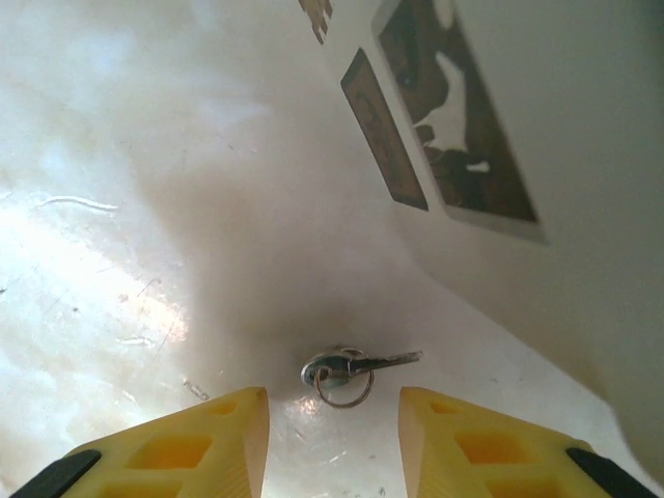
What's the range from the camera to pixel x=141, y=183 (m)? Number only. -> 0.092
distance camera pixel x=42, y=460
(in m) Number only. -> 0.102
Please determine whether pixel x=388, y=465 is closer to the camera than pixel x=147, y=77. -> no
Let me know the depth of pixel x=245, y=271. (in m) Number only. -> 0.098
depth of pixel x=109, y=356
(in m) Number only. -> 0.099
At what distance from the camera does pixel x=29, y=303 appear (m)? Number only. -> 0.095
